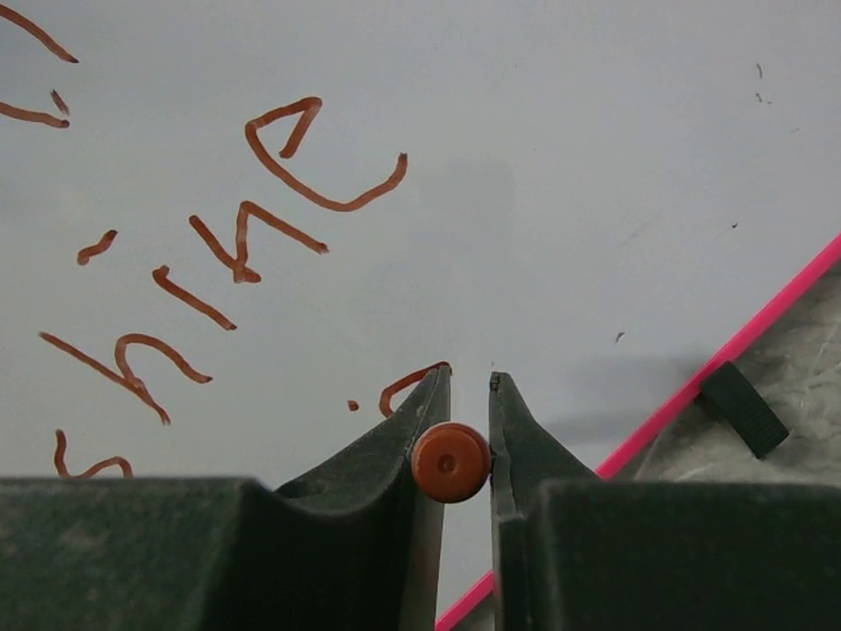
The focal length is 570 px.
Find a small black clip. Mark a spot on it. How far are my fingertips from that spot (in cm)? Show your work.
Where the fingertips would meet: at (470, 384), depth: about 14.9 cm
Small black clip: at (743, 408), depth: about 19.1 cm
Forward = object depth - fingertip depth = 19.1 - 14.9 = 4.2 cm
Right of the fingertips: about 9.0 cm
Down from the fingertips: about 1.3 cm
Straight-line distance = sqrt(forward^2 + right^2 + down^2) = sqrt(4.2^2 + 9.0^2 + 1.3^2) = 10.0 cm
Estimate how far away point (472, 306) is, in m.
0.193
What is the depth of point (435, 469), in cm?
8.5
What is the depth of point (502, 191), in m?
0.187
